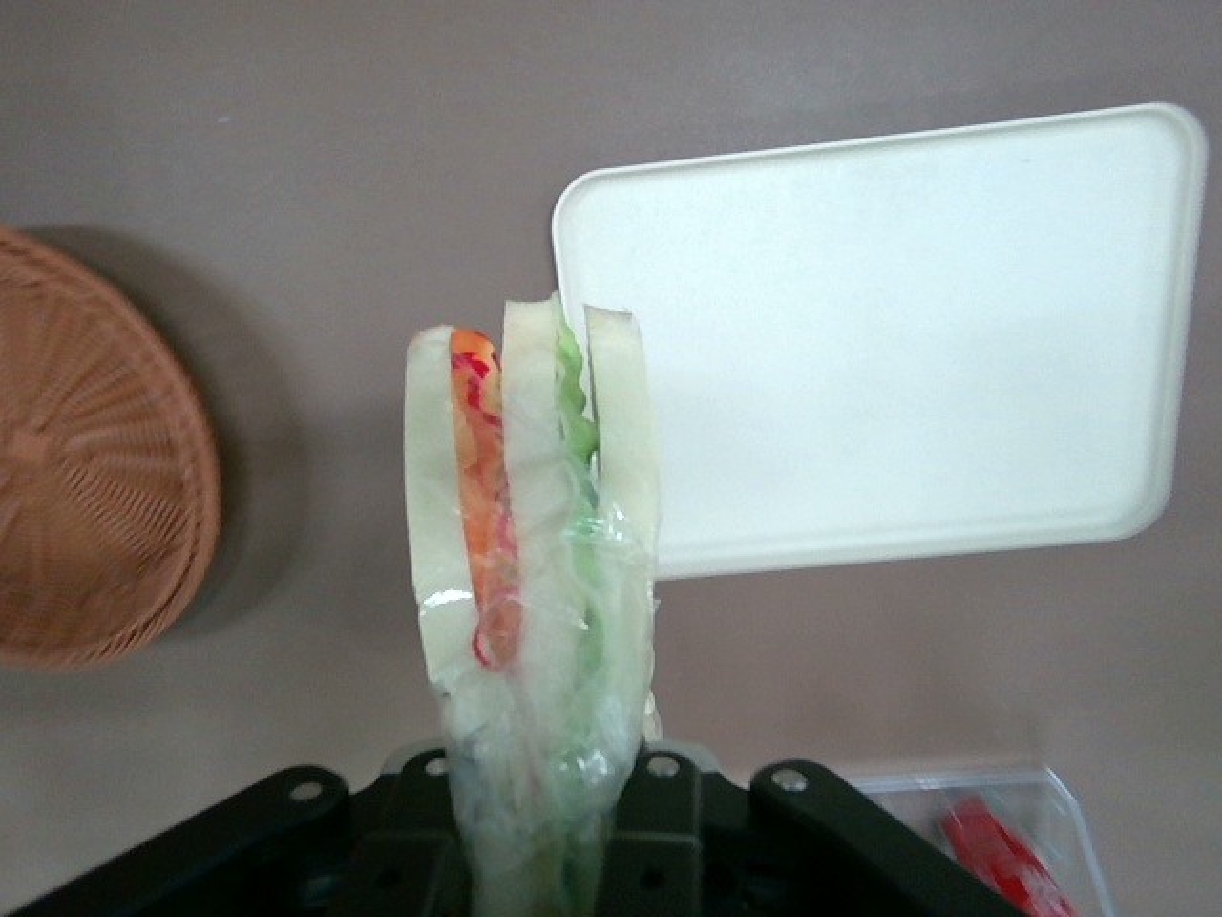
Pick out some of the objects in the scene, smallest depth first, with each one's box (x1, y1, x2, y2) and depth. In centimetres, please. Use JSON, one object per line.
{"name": "white rectangular tray", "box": [554, 105, 1205, 577], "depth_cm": 46.8}
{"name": "brown wicker basket", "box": [0, 227, 221, 669], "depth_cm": 50.2}
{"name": "red packaged item", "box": [941, 795, 1075, 917], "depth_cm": 53.4}
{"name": "clear plastic container", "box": [852, 768, 1115, 917], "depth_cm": 55.9}

